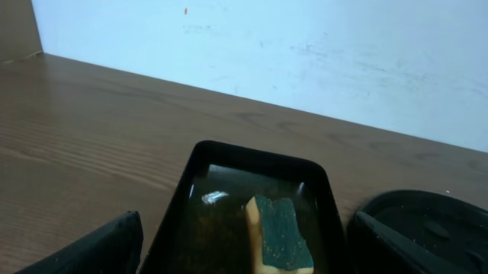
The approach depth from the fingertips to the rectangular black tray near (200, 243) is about 112 millimetres.
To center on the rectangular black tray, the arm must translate left.
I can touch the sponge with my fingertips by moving 33 millimetres right, 132 millimetres down and 92 millimetres forward.
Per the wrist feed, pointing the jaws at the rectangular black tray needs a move down.
